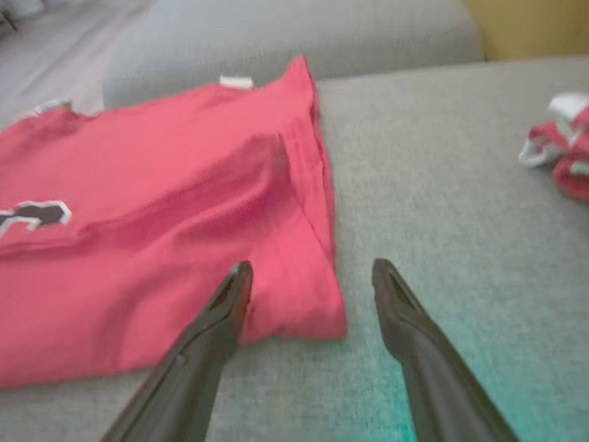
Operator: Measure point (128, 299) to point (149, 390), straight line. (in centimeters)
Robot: 5.8
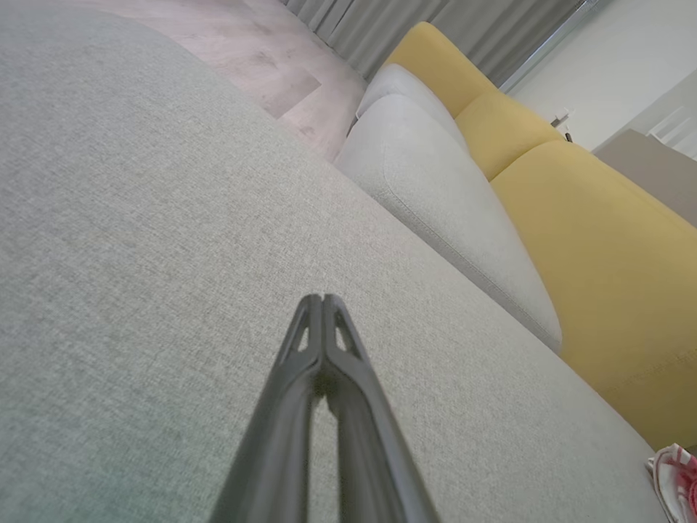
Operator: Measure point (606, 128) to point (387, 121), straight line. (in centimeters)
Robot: 134.4
